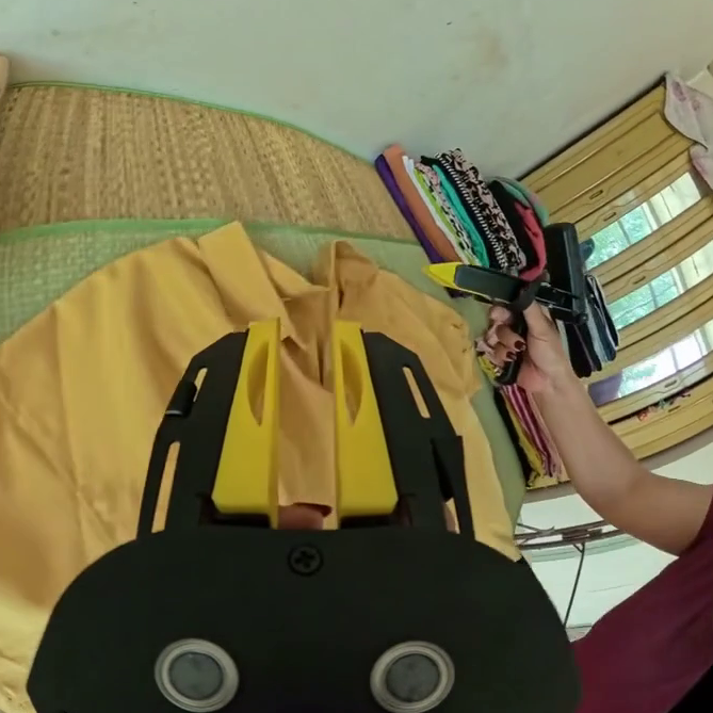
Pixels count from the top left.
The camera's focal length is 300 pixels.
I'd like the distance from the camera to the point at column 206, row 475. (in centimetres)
The depth is 6.4 centimetres.
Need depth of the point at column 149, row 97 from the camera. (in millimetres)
Around 293 millimetres.
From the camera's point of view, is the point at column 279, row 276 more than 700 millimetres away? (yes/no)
no
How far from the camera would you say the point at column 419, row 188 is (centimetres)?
Estimated at 80.3 centimetres.
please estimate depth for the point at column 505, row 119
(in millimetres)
The depth is 909 millimetres.
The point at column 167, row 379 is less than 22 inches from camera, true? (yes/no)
yes
